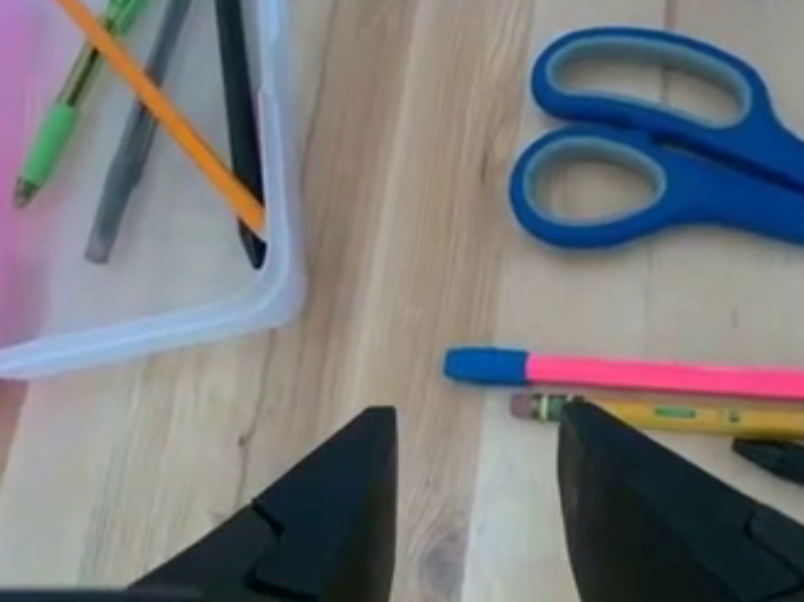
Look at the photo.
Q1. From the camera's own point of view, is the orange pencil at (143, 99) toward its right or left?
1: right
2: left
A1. 2

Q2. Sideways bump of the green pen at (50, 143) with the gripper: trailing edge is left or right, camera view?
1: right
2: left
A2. 1

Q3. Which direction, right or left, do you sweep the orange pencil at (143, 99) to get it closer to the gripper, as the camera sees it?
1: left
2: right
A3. 2

